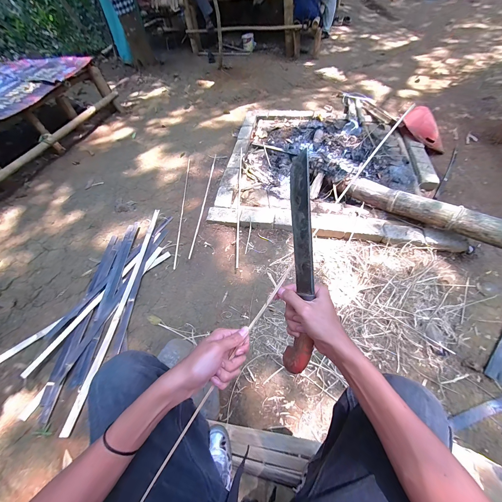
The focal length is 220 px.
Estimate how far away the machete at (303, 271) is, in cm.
34.8
